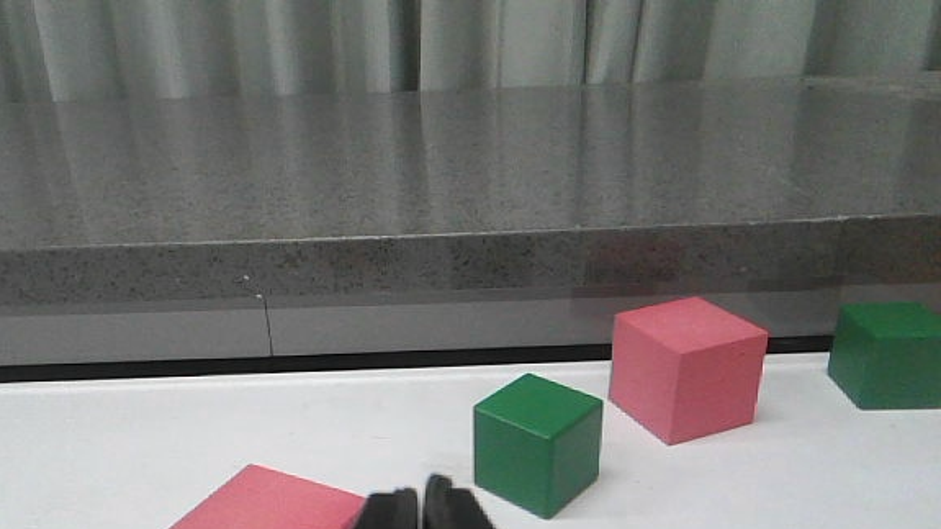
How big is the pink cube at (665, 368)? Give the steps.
Actual size: about 8.2 cm
Endpoints: (613, 365), (759, 376)
Apparent size = sqrt((759 - 613)^2 + (376 - 365)^2) = 146 px
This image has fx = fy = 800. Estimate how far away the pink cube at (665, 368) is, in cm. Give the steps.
Depth = focal length * actual size / apparent size = 800 * 8.2 / 146 = 44.9 cm
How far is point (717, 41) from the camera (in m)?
1.153
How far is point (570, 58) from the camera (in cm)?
110.4
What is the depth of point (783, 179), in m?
0.619
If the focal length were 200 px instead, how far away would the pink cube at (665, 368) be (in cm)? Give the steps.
Depth = focal length * actual size / apparent size = 200 * 8.2 / 146 = 11.2 cm
